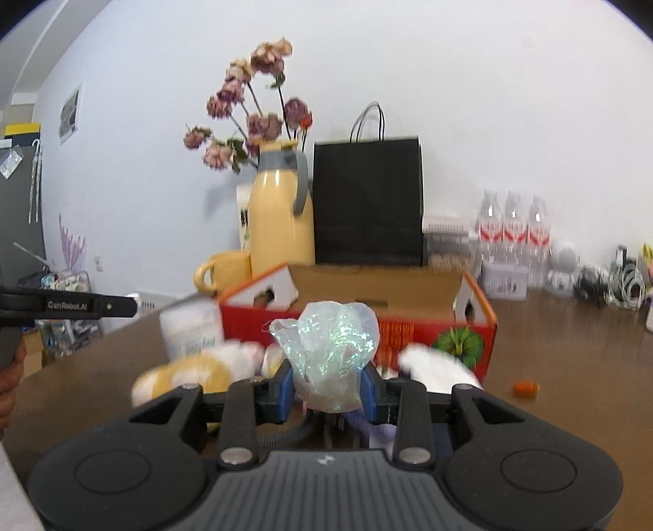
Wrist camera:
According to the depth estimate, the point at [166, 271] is 1.108 m from the camera.
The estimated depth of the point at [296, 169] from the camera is 0.577 m.
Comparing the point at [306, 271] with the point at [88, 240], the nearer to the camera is the point at [306, 271].
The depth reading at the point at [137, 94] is 0.932 m.
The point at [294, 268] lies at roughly 0.559 m from the camera.
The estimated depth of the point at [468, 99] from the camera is 0.571 m.
